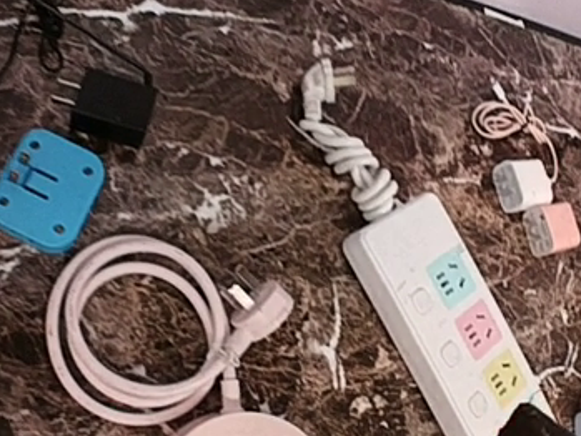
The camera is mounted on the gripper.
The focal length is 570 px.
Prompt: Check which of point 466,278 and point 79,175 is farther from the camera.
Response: point 466,278

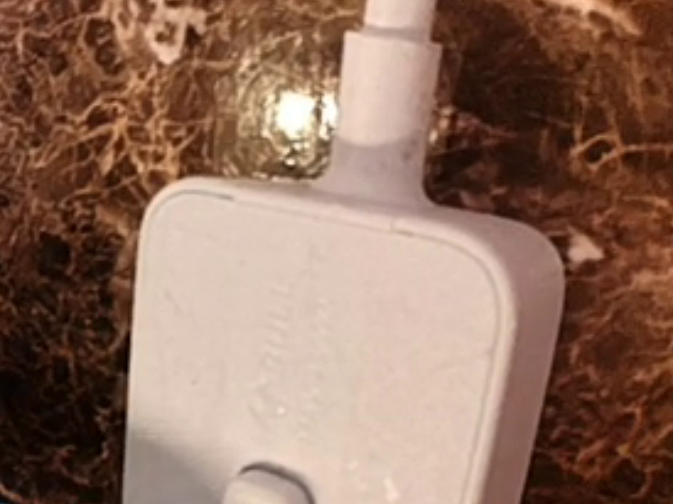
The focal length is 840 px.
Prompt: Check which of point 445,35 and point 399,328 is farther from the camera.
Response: point 445,35

